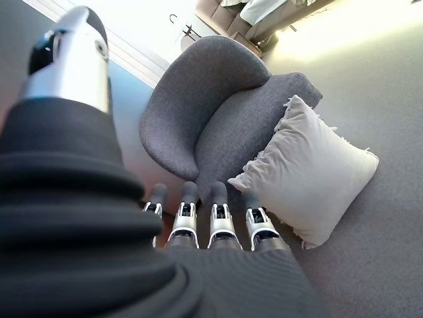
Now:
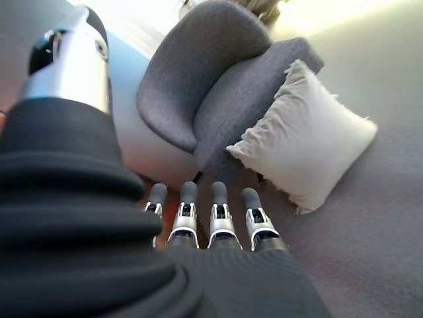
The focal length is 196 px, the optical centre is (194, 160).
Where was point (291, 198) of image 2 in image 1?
[295, 232]
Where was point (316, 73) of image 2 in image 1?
[314, 105]
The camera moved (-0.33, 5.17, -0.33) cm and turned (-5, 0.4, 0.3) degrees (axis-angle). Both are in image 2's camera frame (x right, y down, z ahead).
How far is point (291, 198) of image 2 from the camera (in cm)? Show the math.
In image 1: (295, 232)
Lens distortion: small
With the camera's turn undone = (295, 232) rotated by (5, -0.4, -0.3) degrees = (291, 212)
Shift in y = 212 - 198 = 14 px
Pixels from centre = 212 - 160 = 52 px
Depth = (focal length * move down - pixels from centre * move ahead) / shift = (196 * 5.17 - 52 * (-0.33)) / 14 = (1013.32 - (-17.16)) / 14 = 1030.48 / 14 = 73.6 cm
